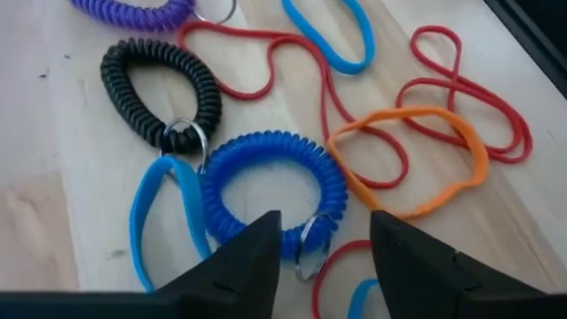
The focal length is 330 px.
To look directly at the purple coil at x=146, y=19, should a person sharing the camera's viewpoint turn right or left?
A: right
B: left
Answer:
B
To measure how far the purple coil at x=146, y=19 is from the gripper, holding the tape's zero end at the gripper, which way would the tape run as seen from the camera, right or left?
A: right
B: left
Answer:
B
